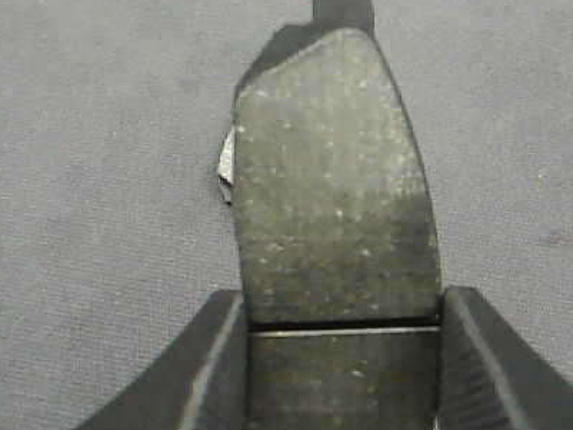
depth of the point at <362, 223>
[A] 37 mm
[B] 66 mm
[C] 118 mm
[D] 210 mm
[C]

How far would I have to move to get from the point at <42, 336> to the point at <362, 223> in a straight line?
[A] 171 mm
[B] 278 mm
[B]

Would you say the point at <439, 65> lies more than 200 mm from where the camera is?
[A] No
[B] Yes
[B]

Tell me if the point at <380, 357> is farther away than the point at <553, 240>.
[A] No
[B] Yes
[A]

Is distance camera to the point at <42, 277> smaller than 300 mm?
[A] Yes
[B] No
[B]

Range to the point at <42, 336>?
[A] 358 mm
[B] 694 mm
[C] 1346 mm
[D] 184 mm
[A]

